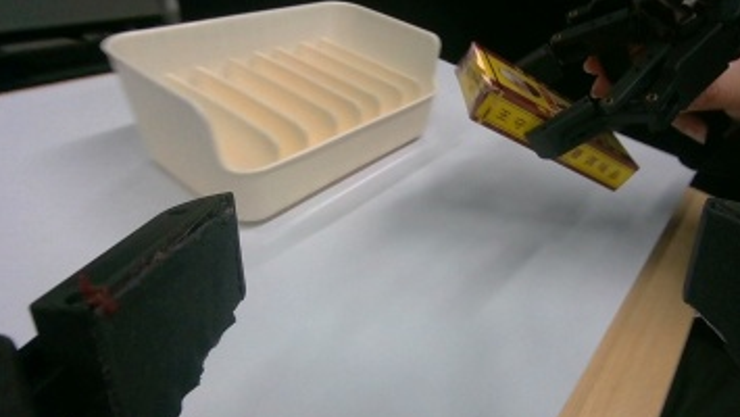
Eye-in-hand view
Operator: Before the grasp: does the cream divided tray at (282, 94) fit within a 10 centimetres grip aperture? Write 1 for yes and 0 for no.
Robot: 0
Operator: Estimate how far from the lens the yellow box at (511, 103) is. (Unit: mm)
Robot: 247 millimetres.
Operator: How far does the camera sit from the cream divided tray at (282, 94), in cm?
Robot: 34.7 centimetres.
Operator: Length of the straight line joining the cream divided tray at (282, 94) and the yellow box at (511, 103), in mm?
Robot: 187 millimetres.
